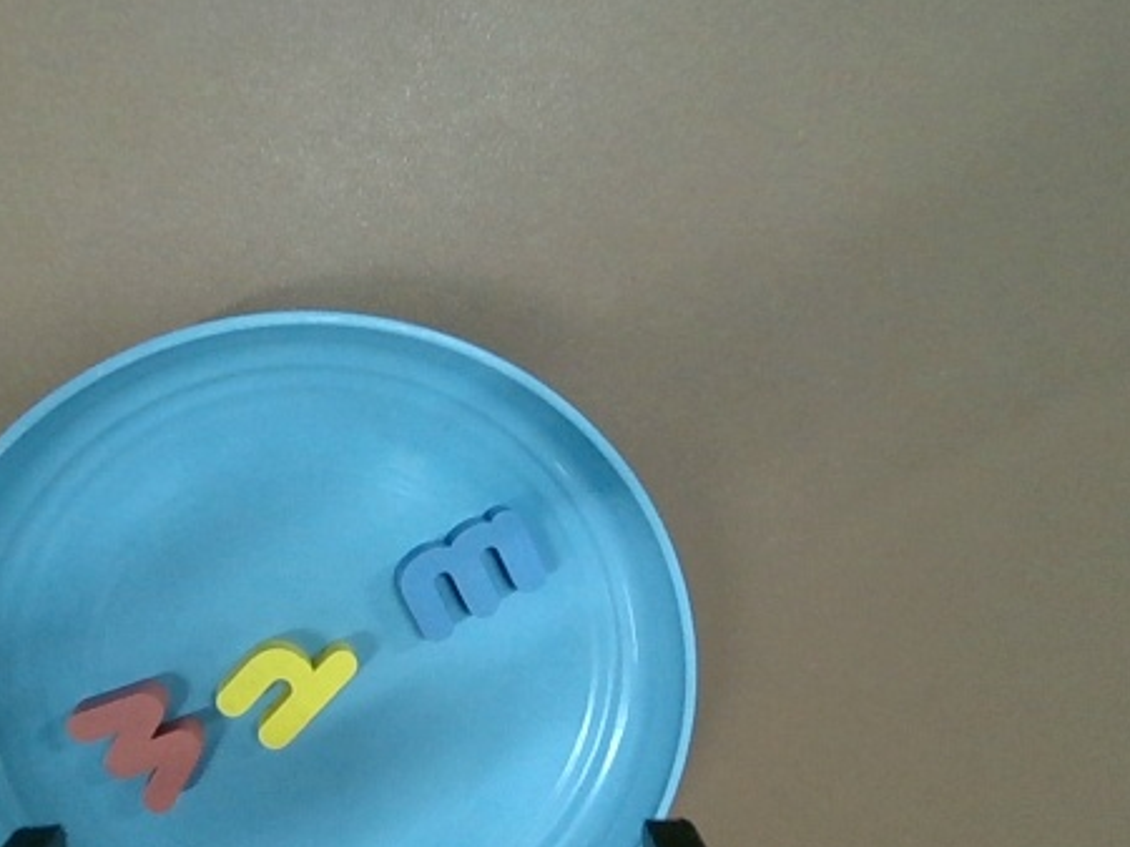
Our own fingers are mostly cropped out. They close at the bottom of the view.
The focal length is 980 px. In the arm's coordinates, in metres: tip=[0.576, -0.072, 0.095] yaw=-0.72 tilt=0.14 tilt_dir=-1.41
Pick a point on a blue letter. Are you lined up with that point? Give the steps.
Blue letter: pixel (468, 571)
Where the gripper would land: (338, 642)
Gap right in the picture ≈ 0.033 m
Gap up in the picture ≈ 0.018 m
Picture right, in the arm's axes = (cos(yaw), sin(yaw)) = (cos(-0.72), sin(-0.72)) = (0.752, -0.659)
Picture up, in the arm's axes = (-sin(yaw), cos(yaw)) = (0.659, 0.752)
Move = gap right × picture right + gap up × picture up = 0.033 × (0.752, -0.659) + 0.018 × (0.659, 0.752) = (0.037, -0.008) m
Goal = tip + move = (0.576, -0.072) + (0.037, -0.008) = (0.613, -0.080) m
Length of the move = √(0.037² + (-0.008)²) = 0.038 m
Lined up (within 0.02 m)? 0.038 ≥ 0.02, so no
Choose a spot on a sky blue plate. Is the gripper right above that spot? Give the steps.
Sky blue plate: pixel (269, 481)
Where the gripper would land: (338, 642)
Gap right in the picture ≈ -0.016 m
Gap up in the picture ≈ 0.043 m
Picture right, in the arm's axes = (cos(yaw), sin(yaw)) = (cos(-0.72), sin(-0.72)) = (0.752, -0.659)
Picture up, in the arm's axes = (-sin(yaw), cos(yaw)) = (0.659, 0.752)
Move = gap right × picture right + gap up × picture up = -0.016 × (0.752, -0.659) + 0.043 × (0.659, 0.752) = (0.016, 0.043) m
Goal = tip + move = (0.576, -0.072) + (0.016, 0.043) = (0.592, -0.029) m
Length of the move = √(0.016² + 0.043²) = 0.046 m
Lined up (within 0.02 m)? 0.046 ≥ 0.02, so no
